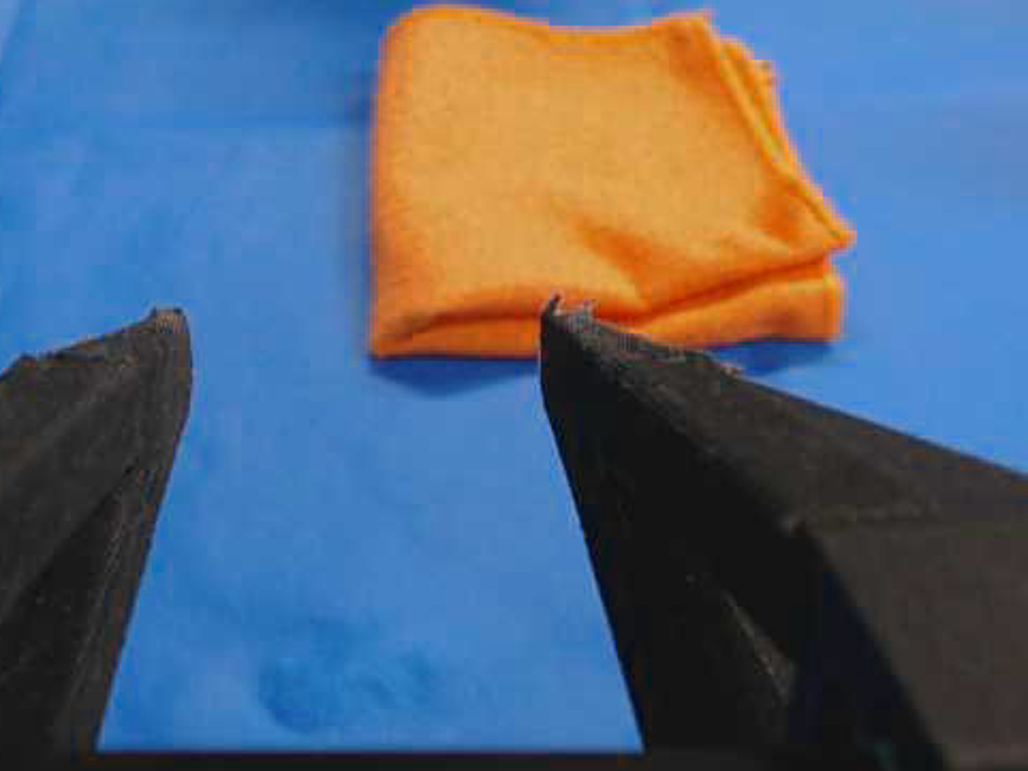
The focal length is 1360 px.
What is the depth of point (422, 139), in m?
0.470
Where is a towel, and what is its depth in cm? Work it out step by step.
Position in the image: (612, 169)
Edge pixels: (372, 181), (811, 181)
Span in the image = 811 - 372 = 439 px
Real span ~ 14.2 cm
Depth = focal length * real span / span in the image = 1360 * 14.2 / 439 = 44.0 cm
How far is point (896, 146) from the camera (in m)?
0.490
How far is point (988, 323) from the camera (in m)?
0.425
